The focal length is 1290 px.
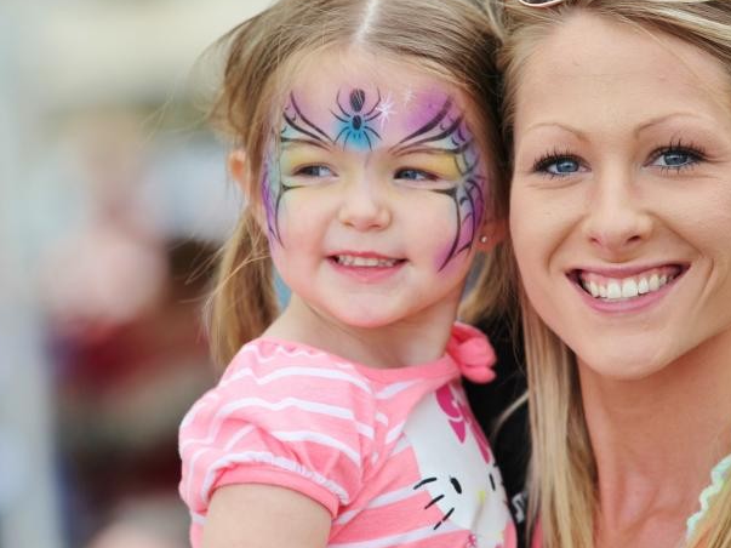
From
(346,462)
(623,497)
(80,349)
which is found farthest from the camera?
(80,349)

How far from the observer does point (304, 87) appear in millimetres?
2233

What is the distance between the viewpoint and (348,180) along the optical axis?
2.18 meters

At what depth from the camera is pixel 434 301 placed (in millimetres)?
2267

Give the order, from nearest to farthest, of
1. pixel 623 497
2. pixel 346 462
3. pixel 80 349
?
pixel 346 462 → pixel 623 497 → pixel 80 349

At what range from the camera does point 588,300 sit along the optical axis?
2.17 m

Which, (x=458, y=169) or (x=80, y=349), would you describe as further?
(x=80, y=349)

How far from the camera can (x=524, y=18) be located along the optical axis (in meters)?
2.26

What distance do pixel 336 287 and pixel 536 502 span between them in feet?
1.96

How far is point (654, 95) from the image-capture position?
2.05m

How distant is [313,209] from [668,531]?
834 millimetres

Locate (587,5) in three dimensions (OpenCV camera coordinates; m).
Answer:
(0.37, -0.45, 2.15)

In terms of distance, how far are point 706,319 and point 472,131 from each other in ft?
1.69

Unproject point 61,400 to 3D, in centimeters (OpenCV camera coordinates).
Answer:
(-145, 60, 609)

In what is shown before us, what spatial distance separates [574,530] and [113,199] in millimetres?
4675

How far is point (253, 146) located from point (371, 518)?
720mm

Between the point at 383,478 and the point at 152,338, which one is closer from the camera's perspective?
the point at 383,478

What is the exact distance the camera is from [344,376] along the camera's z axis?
2.10 meters

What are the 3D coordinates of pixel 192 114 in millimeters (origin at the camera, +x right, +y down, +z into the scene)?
(-936, -860, 6936)

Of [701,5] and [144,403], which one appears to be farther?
[144,403]

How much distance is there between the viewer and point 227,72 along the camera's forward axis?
246 centimetres

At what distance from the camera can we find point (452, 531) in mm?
2134

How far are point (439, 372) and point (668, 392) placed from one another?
405 mm
